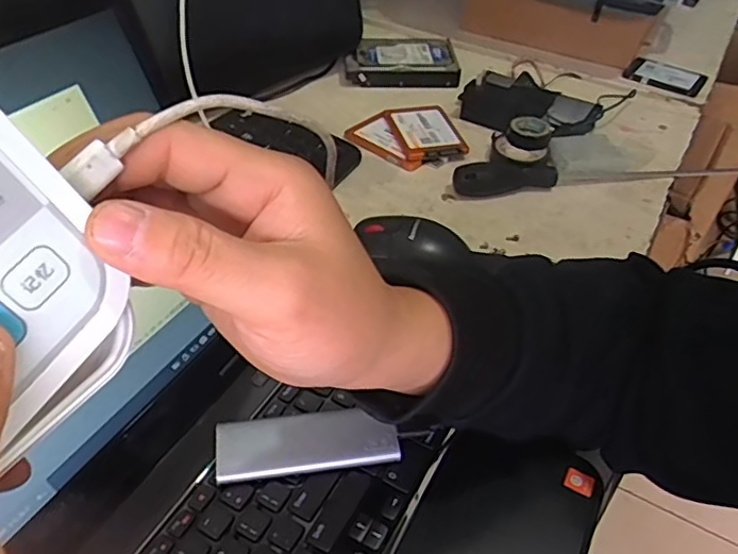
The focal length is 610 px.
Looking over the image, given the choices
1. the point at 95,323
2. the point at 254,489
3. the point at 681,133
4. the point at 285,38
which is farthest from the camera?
the point at 285,38

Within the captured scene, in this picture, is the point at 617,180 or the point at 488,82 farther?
the point at 488,82

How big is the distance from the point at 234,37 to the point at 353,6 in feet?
0.548

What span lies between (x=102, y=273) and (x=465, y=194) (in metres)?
0.448

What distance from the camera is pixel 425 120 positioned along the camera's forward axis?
662 millimetres

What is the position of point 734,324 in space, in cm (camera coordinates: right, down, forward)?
(18.0, 2.4, 29.8)

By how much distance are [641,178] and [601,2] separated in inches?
9.51

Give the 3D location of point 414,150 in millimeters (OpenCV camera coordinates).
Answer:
(47, -130, 625)

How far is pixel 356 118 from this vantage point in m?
0.716

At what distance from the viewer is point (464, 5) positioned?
91.5 centimetres

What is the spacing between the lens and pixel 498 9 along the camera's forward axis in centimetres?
87.1

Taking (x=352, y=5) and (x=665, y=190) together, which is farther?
(x=352, y=5)

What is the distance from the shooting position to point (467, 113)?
68.8 centimetres

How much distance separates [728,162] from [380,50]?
0.753 metres

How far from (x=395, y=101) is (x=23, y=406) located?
0.629 meters

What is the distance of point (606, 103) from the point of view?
693mm

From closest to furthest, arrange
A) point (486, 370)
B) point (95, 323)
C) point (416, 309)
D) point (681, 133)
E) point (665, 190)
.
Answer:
1. point (95, 323)
2. point (416, 309)
3. point (486, 370)
4. point (665, 190)
5. point (681, 133)

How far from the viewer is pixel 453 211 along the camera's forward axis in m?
0.576

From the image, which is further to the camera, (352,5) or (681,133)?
(352,5)

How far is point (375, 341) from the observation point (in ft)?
0.696

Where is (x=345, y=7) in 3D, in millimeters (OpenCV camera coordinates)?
(-30, -332, 748)

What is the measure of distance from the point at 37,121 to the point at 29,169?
0.513ft

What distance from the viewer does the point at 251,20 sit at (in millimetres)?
691
